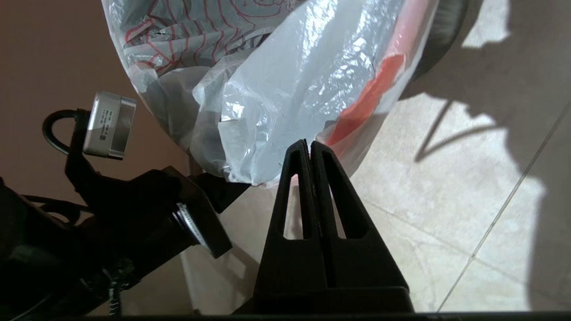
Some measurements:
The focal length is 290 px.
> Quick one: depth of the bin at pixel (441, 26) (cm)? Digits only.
32.1
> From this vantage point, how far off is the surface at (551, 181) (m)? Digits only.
0.310
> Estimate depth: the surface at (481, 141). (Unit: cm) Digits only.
34.0
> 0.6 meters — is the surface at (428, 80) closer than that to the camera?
yep
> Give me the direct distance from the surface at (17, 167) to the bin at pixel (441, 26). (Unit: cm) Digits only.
67.4
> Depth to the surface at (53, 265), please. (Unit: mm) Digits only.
174
